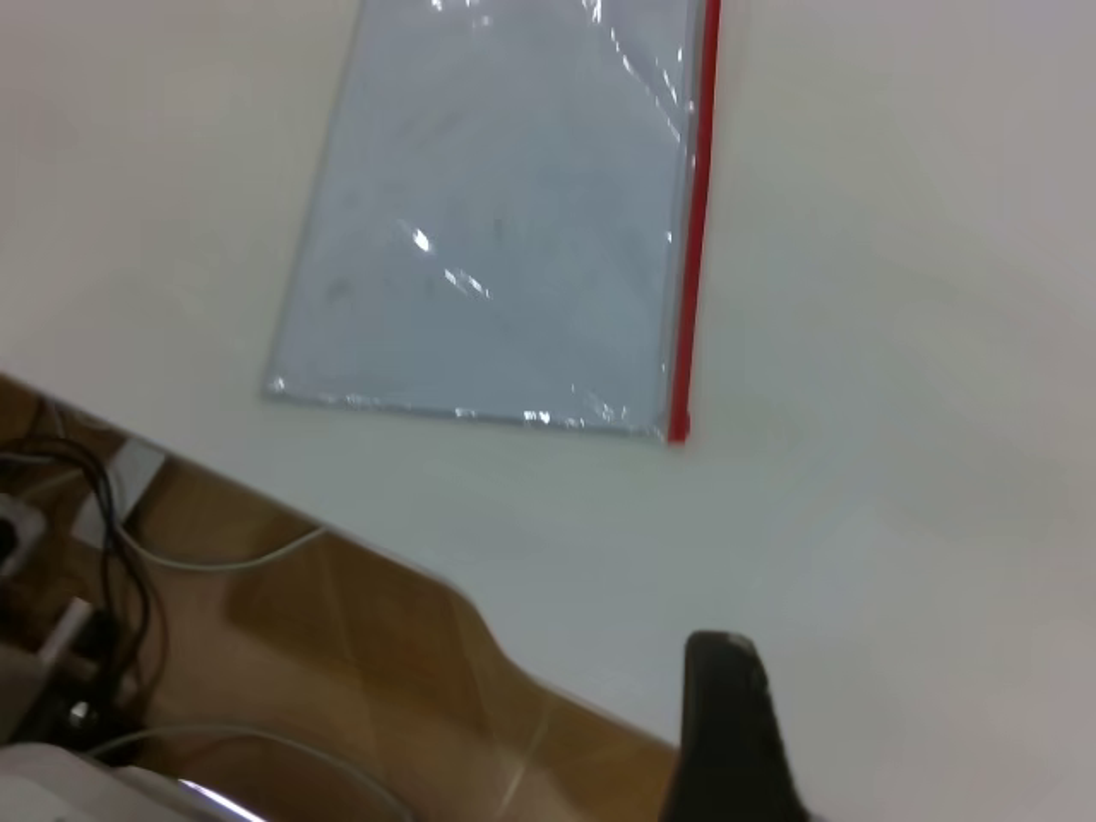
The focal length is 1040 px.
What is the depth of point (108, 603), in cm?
128.3
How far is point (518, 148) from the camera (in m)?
0.623
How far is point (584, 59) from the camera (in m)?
0.645
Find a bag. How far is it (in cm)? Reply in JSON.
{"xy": [514, 223], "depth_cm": 60.3}
